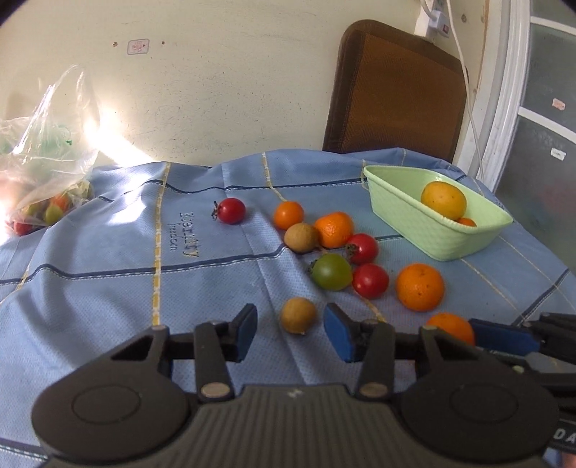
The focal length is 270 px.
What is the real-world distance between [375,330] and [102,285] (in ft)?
0.643

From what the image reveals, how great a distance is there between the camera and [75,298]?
15.0 centimetres

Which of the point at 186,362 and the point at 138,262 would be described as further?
the point at 138,262

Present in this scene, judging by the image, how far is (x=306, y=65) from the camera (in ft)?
1.193

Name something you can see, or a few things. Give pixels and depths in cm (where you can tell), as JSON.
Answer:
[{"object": "small orange fruit", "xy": [467, 221]}, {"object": "small brown fruit", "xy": [298, 314], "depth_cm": 16.0}, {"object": "green basket", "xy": [439, 238], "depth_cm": 23.7}, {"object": "plastic bag", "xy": [43, 151]}]

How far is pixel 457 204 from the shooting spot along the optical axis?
283 mm

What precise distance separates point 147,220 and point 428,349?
0.270m

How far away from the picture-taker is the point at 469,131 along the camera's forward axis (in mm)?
550

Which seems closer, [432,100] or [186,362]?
[186,362]

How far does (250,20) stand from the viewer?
0.290 m

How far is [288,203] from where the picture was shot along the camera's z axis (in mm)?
263

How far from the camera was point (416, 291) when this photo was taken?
181 millimetres

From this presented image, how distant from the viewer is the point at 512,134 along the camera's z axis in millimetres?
444

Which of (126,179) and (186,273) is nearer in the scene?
(186,273)

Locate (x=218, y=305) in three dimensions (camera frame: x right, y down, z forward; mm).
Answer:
(-53, 40, 177)

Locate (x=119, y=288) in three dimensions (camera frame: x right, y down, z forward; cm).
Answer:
(-13.4, 3.1, 17.2)

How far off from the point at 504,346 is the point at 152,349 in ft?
0.603

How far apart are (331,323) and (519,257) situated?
35.6 centimetres
